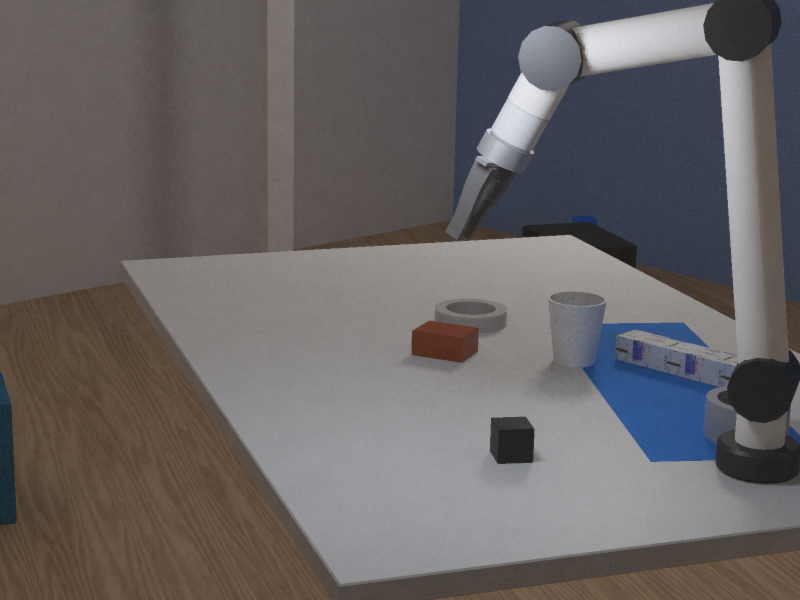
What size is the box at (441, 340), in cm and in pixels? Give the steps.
True span: about 9.4 cm
Edge pixels: (412, 336), (477, 346)
Span in the image = sqrt((477 - 412)^2 + (346 - 336)^2) = 66 px
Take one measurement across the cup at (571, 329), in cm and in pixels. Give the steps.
True span: about 6.8 cm
Edge pixels: (551, 329), (600, 329)
Span in the image = 600 - 551 = 49 px
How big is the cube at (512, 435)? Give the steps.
True span: about 5.3 cm
Edge pixels: (512, 417), (512, 462)
Span in the image = 462 - 417 = 45 px
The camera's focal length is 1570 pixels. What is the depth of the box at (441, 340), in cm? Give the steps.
Depth = focal length * true span / span in the image = 1570 * 9.4 / 66 = 223.6 cm
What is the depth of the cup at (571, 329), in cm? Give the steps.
Depth = focal length * true span / span in the image = 1570 * 6.8 / 49 = 217.9 cm
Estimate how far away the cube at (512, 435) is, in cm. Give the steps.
Depth = focal length * true span / span in the image = 1570 * 5.3 / 45 = 184.9 cm
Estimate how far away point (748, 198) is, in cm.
172.3
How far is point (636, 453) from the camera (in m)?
1.87
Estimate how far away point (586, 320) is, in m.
2.16
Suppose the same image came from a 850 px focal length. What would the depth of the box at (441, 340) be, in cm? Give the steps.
Depth = focal length * true span / span in the image = 850 * 9.4 / 66 = 121.1 cm
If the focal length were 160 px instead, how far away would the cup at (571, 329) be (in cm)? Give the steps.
Depth = focal length * true span / span in the image = 160 * 6.8 / 49 = 22.2 cm
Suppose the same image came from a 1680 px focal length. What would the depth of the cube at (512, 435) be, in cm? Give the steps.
Depth = focal length * true span / span in the image = 1680 * 5.3 / 45 = 197.9 cm
